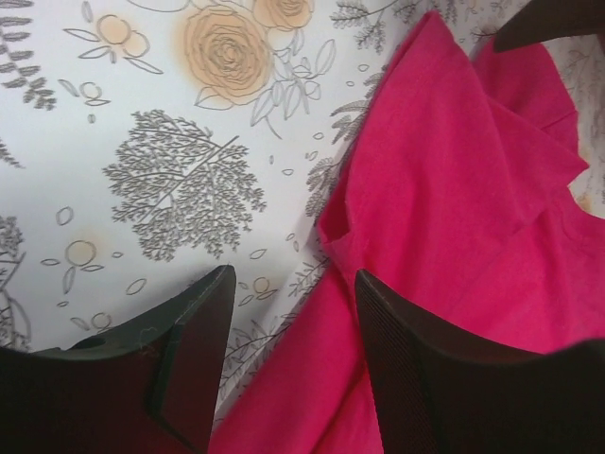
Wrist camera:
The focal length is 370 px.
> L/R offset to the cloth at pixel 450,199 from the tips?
Right by 0.091 meters
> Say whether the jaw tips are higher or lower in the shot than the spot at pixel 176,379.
Higher
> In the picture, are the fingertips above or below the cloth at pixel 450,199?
Below
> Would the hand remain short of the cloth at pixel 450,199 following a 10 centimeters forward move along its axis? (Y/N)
N
